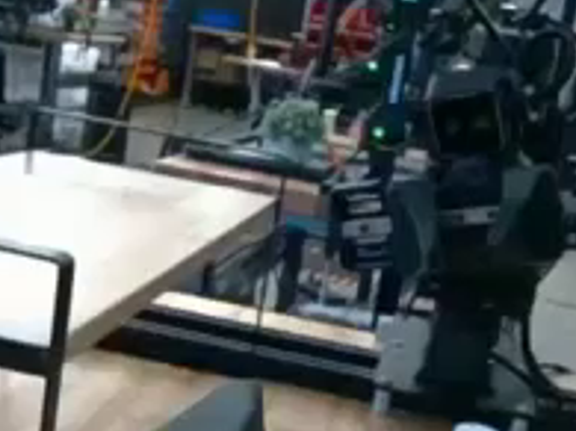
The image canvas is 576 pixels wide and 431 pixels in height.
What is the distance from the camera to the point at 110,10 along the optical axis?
4332 millimetres

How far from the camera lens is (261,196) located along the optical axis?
710 millimetres

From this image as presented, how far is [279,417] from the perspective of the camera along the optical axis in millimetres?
685

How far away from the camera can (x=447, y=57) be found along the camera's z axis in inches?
24.67

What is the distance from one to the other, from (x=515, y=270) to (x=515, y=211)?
67 mm

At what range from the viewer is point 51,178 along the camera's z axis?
660mm

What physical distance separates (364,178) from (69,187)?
191 mm

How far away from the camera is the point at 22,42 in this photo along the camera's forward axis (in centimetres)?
444.2

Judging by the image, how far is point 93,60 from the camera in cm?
434.4

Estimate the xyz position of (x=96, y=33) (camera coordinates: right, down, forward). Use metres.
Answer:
(-0.821, -0.785, 4.289)

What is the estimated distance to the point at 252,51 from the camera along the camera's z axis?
13.886ft

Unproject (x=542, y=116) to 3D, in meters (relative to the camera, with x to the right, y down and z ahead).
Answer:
(0.162, -0.062, 0.599)

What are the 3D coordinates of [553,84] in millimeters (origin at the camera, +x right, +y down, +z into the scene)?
(170, -83, 601)

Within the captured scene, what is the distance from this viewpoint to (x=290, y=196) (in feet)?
5.868
